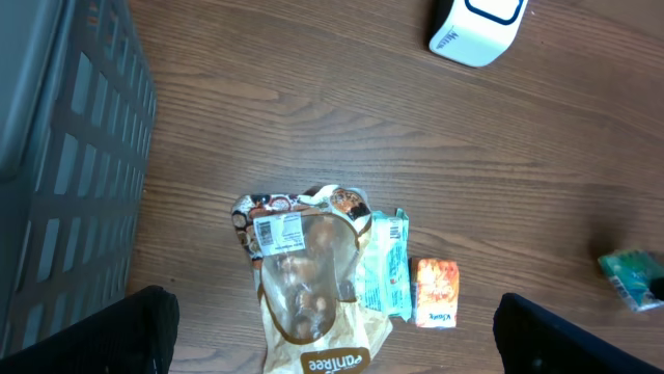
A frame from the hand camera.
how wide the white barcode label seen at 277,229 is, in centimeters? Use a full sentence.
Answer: A gripper closing on the white barcode label seen at 277,229 needs an opening of about 4.7 cm.
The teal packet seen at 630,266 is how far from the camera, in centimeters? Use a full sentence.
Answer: The camera sees the teal packet seen at 630,266 at a depth of 44.4 cm.
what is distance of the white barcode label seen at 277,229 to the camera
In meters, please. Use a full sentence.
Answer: From the viewpoint of this photo, the white barcode label seen at 277,229 is 0.341 m away.
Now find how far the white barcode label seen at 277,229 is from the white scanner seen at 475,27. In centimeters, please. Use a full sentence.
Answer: The 3D distance between the white scanner seen at 475,27 and the white barcode label seen at 277,229 comes to 31.7 cm.
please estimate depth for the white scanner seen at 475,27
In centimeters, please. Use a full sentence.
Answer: Relative to the camera, the white scanner seen at 475,27 sits at a depth of 38.3 cm.
